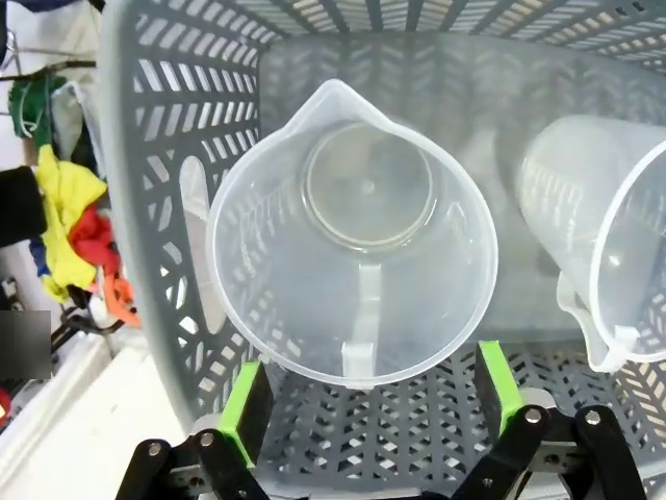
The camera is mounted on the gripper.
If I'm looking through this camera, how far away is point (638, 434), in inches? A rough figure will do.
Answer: It's roughly 6 in from the lens.
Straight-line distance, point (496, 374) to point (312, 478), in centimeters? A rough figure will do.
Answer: About 10 cm apart.
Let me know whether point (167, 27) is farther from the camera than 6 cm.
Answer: yes
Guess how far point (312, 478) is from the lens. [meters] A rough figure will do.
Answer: I'd say 0.16 m.
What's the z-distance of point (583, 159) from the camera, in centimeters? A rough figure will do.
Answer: Approximately 13 cm.
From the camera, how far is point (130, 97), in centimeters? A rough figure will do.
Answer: I'd say 11 cm.
